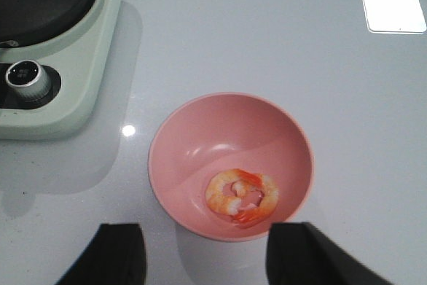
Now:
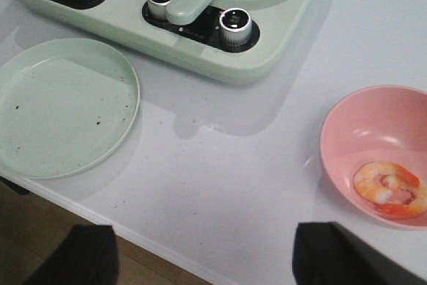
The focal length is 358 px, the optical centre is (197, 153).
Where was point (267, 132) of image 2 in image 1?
[109, 177]
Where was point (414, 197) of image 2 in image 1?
[263, 194]
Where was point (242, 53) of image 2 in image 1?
[46, 106]
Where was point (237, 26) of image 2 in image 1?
[28, 80]
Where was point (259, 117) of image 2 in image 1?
[97, 164]
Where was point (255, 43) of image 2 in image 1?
[58, 91]
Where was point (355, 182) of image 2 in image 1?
[207, 200]
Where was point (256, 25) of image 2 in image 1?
[55, 70]
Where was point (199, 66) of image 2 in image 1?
[4, 133]
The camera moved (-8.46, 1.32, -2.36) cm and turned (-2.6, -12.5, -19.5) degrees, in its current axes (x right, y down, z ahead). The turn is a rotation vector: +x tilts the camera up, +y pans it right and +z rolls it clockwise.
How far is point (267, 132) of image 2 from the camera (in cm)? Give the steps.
In image 1: (109, 177)
Lens distortion: small
Corrected for the turn = (109, 177) rotated by (2.6, 12.5, 19.5) degrees = (187, 144)
Shift in x = 187 - 267 = -80 px
Pixels from centre = 187 - 197 = -10 px
Depth = (focal length · move right - pixels from centre · move ahead) / shift = (358 · (-8.46) - (-10) · (-2.36)) / (-80) = (-3028.68 - 23.6) / (-80) = -3052.28 / (-80) = 38.2 cm
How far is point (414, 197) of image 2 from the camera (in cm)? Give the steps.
In image 1: (263, 194)
Lens distortion: small
Corrected for the turn = (263, 194) rotated by (2.6, 12.5, 19.5) degrees = (330, 214)
Shift in x = 330 - 414 = -84 px
Pixels from centre = 330 - 197 = 133 px
Depth = (focal length · move right - pixels from centre · move ahead) / shift = (358 · (-8.46) - 133 · (-2.36)) / (-84) = (-3028.68 - (-313.88)) / (-84) = -2714.8 / (-84) = 32.3 cm
